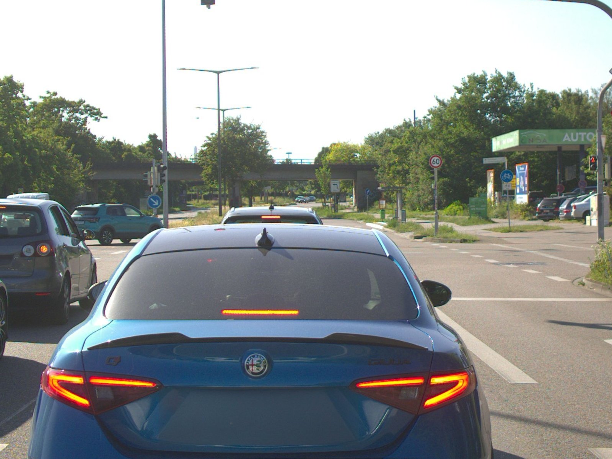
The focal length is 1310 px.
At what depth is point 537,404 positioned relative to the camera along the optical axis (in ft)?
33.6

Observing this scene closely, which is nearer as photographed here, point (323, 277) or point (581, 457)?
point (323, 277)

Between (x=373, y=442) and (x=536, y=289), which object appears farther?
(x=536, y=289)

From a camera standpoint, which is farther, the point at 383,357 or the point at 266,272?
the point at 266,272

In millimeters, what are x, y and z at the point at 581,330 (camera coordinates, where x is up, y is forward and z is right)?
(-1250, 16269, 3432)

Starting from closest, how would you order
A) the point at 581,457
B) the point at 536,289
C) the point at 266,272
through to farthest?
the point at 266,272, the point at 581,457, the point at 536,289

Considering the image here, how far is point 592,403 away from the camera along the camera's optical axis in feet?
33.7

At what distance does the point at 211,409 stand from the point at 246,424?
0.18 metres

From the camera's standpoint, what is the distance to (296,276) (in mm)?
5034

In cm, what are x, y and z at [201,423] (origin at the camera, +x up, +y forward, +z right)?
(-67, 458, -36)

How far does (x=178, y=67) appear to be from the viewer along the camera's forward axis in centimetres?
6162

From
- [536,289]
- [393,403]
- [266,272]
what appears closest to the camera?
[393,403]

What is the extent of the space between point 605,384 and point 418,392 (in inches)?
279

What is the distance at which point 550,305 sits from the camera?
2005 cm

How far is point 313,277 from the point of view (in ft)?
17.3

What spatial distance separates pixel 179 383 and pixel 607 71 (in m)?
21.7

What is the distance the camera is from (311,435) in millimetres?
4583

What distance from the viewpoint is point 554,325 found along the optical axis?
16833mm

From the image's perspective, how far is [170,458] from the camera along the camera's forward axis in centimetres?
462

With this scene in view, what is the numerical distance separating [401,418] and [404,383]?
0.47 ft

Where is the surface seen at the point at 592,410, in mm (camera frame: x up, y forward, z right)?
(-1351, 9815, 2146)

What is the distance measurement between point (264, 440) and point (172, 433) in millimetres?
324

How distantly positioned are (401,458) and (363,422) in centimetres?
18
